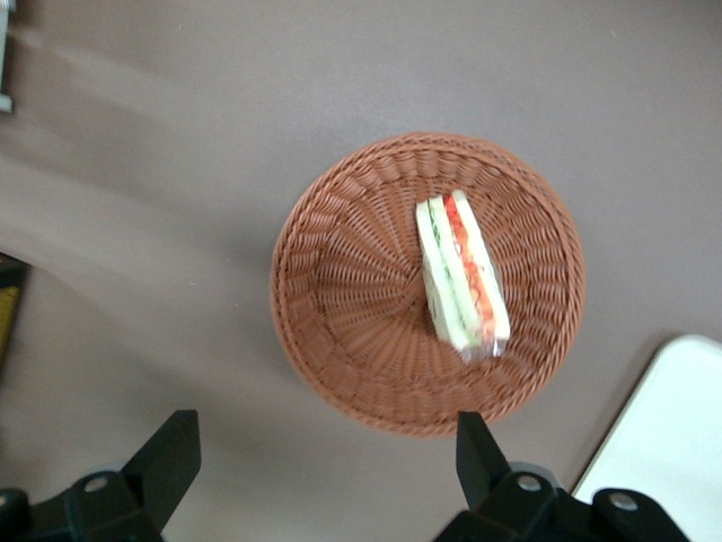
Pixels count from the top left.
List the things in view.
Basket, wrapped sandwich, gripper fingers, white rounded-corner object, black and yellow object, pale object at the top left edge, grey surface
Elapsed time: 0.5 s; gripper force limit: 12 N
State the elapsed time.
0.5 s
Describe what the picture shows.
A wrapped sandwich sits in a round wicker basket on a grey surface, with two black gripper fingers at the bottom and a white rounded-corner object at the lower right.
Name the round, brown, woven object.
A wicker basket
How far is the sandwich seen at x=461, y=274 from the spot at pixel x=408, y=466 (centimetres)?
26.6
Where along the depth axis is the sandwich seen at x=461, y=274, counting from the camera (centimetres)?
36.3
